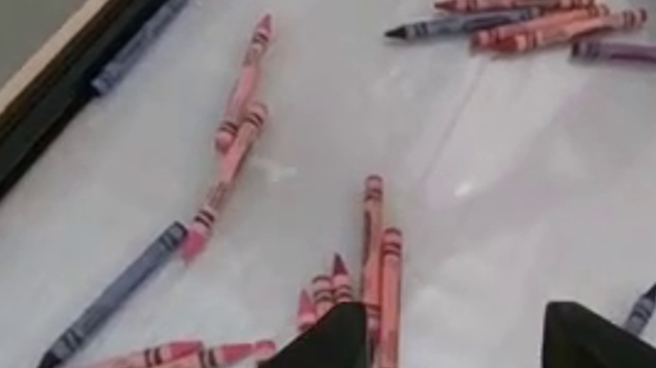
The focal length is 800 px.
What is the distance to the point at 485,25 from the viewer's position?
447mm

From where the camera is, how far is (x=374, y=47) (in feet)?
1.452

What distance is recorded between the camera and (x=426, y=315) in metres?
0.355

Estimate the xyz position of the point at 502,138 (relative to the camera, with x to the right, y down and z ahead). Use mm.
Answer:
(91, -23, 408)

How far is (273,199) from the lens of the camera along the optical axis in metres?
0.390

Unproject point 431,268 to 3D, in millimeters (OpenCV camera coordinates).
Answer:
(49, 40, 368)

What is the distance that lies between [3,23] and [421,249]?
4.456ft

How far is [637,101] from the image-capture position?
42.0 centimetres

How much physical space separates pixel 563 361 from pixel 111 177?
334mm

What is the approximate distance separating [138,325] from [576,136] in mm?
236

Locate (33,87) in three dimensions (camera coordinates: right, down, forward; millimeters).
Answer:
(-147, -49, 412)

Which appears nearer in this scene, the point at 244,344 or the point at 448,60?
the point at 244,344

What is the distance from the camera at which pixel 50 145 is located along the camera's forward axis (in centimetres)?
41.0

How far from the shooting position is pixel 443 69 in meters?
0.433

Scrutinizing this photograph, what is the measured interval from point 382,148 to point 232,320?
116 mm

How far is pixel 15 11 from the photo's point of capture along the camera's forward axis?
1545mm

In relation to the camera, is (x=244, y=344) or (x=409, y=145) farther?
(x=409, y=145)

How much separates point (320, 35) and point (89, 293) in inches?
7.35

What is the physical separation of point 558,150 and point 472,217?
0.204 feet

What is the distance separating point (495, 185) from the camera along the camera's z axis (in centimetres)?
39.3
